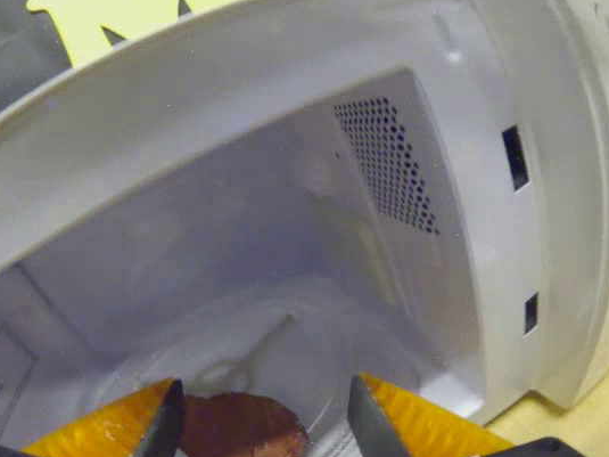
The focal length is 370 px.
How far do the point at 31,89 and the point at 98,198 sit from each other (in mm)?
523

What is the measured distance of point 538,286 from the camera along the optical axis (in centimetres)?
14.1

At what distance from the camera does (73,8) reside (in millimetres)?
399

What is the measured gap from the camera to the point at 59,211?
0.067 m

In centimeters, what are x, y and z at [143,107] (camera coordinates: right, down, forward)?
(-3.3, -2.9, 6.7)

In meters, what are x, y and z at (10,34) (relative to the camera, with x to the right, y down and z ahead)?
(-0.443, -0.363, 0.351)

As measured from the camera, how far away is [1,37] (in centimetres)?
34.1

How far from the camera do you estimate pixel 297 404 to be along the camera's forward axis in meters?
0.201

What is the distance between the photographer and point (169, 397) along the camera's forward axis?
122mm

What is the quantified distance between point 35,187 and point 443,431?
0.135m

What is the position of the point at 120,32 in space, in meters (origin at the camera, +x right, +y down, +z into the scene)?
(-0.273, -0.356, 0.439)

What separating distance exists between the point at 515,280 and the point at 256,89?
0.131 metres

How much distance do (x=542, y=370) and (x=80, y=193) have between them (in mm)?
246

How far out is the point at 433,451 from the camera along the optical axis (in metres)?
0.081

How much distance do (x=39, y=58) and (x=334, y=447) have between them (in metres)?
0.641

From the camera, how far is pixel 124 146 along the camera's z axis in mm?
68

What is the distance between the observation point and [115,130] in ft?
0.217
